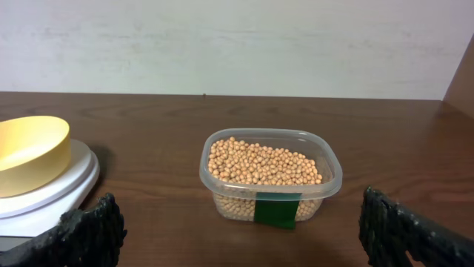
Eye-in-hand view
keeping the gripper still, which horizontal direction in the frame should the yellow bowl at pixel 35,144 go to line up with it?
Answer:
Right
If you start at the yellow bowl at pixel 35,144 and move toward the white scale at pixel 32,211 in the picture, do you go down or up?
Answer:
Down
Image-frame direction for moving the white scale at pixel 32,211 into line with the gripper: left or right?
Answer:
Right
